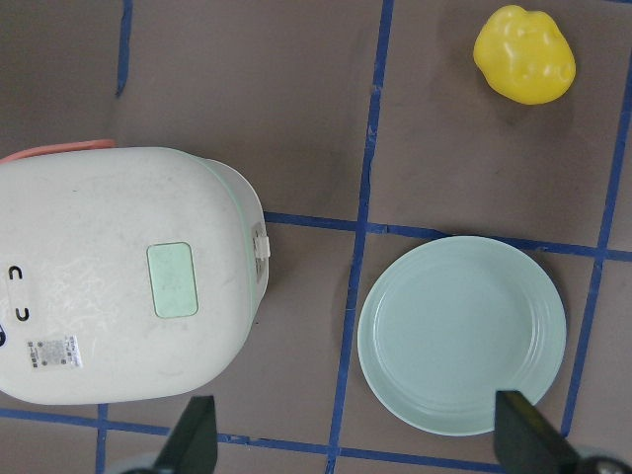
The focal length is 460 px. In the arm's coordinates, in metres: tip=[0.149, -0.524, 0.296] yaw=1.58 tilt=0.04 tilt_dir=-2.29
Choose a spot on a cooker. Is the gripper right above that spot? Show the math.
Cooker: pixel (118, 276)
Where the gripper would land: (339, 273)
Gap right in the picture: about -0.133 m
Gap up in the picture: about 0.030 m
Picture right, in the arm's axes = (cos(yaw), sin(yaw)) = (cos(1.58), sin(1.58)) = (-0.009, 1.000)
Picture up, in the arm's axes = (-sin(yaw), cos(yaw)) = (-1.000, -0.009)
Move = gap right * picture right + gap up * picture up = -0.133 * (-0.009, 1.000) + 0.030 * (-1.000, -0.009) = (-0.029, -0.133) m
Target = tip + move = (0.149, -0.524) + (-0.029, -0.133) = (0.120, -0.657) m
Distance to move = sqrt((-0.029)^2 + (-0.133)^2) = 0.136 m
Lined up (within 0.02 m)? 0.136 >= 0.02, so no
